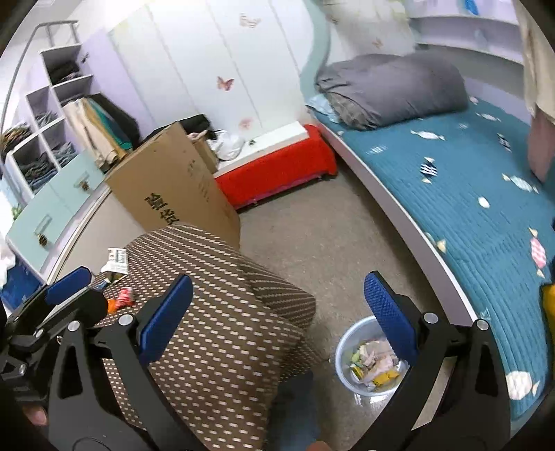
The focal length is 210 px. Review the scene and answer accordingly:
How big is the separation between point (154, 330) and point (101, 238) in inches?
44.12

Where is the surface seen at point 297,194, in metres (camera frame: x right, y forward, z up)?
(0.136, 1.535, 0.139)

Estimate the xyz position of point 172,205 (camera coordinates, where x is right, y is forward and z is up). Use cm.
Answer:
(-57.6, 105.8, 4.6)

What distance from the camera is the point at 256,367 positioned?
15.9 centimetres

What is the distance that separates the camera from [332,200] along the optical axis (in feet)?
4.454

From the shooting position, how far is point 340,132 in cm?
107.1

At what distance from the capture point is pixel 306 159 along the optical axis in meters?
1.378

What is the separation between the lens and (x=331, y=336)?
769 millimetres

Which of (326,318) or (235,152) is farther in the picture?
(235,152)

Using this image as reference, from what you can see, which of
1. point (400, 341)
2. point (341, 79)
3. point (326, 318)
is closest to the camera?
point (400, 341)

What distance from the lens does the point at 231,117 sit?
1480 mm

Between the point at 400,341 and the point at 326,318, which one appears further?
the point at 326,318

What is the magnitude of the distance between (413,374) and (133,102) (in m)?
1.856

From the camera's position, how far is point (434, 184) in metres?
0.569

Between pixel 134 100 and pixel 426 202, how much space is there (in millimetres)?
1874

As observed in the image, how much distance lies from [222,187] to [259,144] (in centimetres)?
39.9

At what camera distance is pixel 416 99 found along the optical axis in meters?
0.821

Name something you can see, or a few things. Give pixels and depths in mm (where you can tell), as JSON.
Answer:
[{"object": "teal bed cover", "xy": [468, 208]}, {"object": "pale blue bin", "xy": [371, 357], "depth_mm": 566}]
